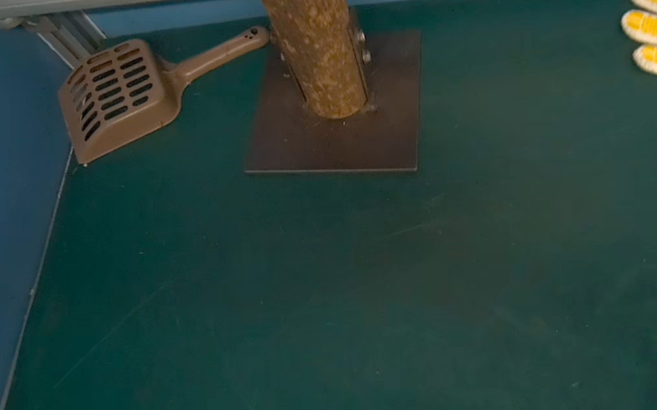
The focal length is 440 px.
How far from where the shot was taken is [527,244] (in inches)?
11.92

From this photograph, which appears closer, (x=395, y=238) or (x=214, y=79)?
(x=395, y=238)

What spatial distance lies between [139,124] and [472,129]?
29.5cm

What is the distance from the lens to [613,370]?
0.256 meters

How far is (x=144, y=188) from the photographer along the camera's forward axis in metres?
0.417

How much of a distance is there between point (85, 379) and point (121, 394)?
33 mm

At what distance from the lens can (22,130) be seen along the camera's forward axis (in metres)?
0.456

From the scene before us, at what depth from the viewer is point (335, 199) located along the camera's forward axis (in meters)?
0.361

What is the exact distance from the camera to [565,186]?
12.25 inches

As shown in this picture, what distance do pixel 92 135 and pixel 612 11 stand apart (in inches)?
19.14

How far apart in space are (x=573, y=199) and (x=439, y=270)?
0.382 feet

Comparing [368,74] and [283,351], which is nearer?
[283,351]

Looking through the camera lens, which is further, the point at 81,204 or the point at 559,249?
the point at 81,204

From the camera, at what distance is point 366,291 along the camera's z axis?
32.3cm

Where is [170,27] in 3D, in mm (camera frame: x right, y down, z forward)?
(-158, -175, 503)

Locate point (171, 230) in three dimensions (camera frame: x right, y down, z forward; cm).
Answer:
(-12.1, 1.9, 39.2)

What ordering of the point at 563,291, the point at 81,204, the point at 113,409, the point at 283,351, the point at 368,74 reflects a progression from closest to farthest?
the point at 563,291 < the point at 283,351 < the point at 113,409 < the point at 368,74 < the point at 81,204

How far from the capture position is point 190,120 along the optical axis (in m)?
0.436

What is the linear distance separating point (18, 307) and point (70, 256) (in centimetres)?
5.6

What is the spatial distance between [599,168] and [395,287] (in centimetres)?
18.3

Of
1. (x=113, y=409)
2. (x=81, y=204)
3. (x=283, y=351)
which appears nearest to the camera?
(x=283, y=351)

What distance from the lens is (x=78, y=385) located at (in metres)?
0.360

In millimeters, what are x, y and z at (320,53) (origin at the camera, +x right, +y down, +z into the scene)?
(-3, -103, 326)
